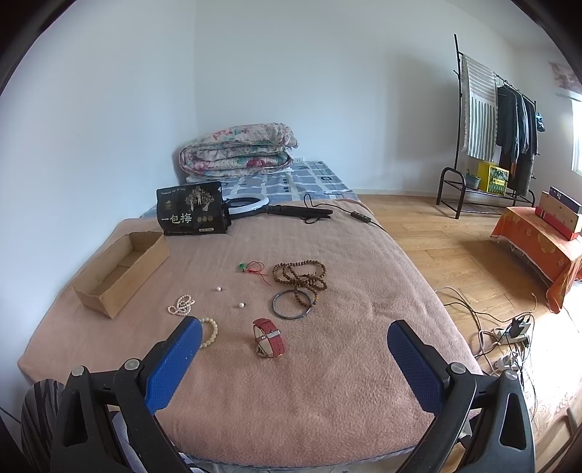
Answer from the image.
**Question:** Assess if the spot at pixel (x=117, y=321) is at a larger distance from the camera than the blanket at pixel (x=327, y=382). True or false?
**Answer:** True.

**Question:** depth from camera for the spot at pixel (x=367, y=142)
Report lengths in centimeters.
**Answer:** Roughly 169.6 cm from the viewpoint.

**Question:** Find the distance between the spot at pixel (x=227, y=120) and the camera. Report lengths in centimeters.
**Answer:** Estimated at 153.8 cm.

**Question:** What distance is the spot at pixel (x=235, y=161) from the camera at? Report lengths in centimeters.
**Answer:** Roughly 128.7 cm.

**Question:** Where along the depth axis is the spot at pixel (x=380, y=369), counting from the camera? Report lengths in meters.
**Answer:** Roughly 0.269 m from the viewpoint.

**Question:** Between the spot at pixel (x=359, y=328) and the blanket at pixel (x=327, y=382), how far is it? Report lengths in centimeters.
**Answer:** Close to 10.8 cm.

